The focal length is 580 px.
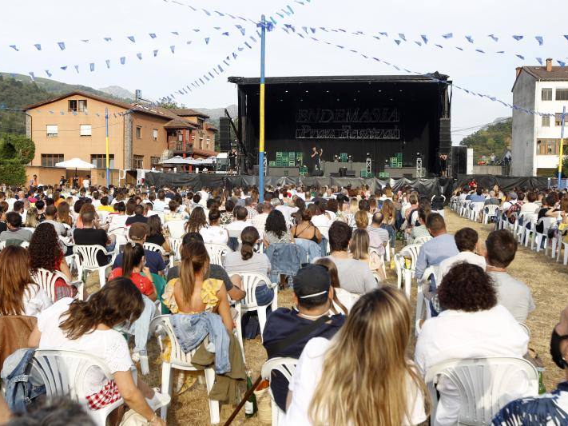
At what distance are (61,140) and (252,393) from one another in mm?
37335

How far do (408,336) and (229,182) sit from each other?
22178 mm

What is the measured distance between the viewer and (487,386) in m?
2.69

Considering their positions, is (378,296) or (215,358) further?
(215,358)

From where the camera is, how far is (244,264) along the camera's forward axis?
225 inches

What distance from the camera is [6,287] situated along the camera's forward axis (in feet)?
11.7

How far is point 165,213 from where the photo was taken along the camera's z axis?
9316mm

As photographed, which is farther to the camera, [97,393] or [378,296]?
[97,393]

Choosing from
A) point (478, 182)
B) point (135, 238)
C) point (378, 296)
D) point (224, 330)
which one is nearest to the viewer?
point (378, 296)

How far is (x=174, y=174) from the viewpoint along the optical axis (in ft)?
84.7

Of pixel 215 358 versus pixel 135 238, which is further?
pixel 135 238

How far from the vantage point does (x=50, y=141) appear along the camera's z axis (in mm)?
38021

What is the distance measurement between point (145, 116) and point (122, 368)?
128 feet

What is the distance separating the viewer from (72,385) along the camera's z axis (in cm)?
285

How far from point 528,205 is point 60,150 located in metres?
32.4

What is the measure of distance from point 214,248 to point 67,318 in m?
4.04

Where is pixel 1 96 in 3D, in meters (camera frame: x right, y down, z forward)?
(-33.73, -13.92, 69.99)

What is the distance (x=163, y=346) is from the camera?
3956 millimetres

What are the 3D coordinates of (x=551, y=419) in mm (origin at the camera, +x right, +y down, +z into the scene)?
(816, 629, 1753)

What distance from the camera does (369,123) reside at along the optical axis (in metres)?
27.7

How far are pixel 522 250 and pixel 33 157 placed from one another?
29755mm

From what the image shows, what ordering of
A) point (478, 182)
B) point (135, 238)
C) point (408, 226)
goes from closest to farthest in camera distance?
1. point (135, 238)
2. point (408, 226)
3. point (478, 182)

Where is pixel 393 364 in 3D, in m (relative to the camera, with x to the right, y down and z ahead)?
(0.36, 0.50, 1.90)
